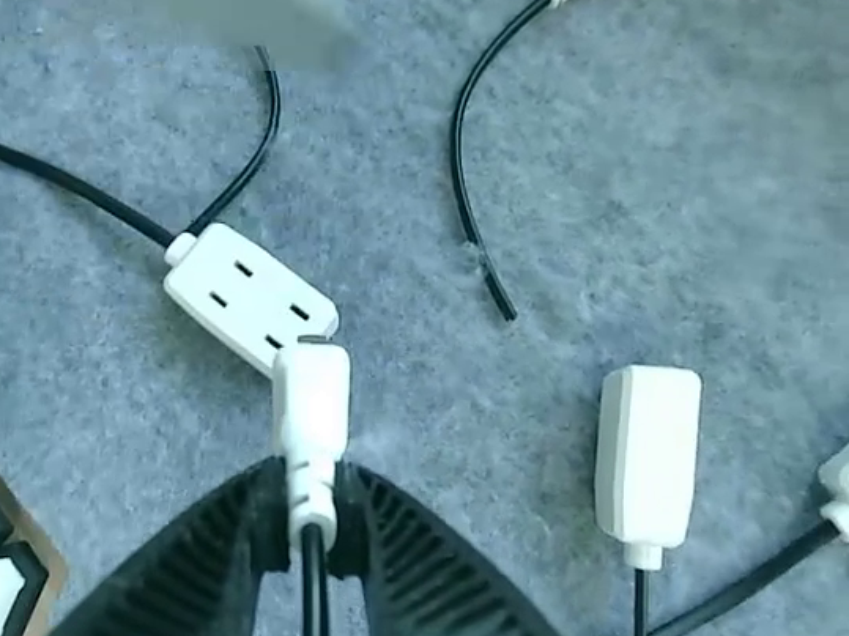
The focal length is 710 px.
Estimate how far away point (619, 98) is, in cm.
24.3
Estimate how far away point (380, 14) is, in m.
0.25
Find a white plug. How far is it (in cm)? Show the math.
Pixel: (648, 435)
Endpoints: (637, 567), (653, 367)
Span in pixels = sqrt((653 - 637)^2 + (567 - 367)^2) = 201 px
Physical span ≈ 5.6 cm
Distance from the camera = focal length * physical span / span in pixels = 710 * 5.6 / 201 = 19.8 cm
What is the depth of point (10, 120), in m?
0.25
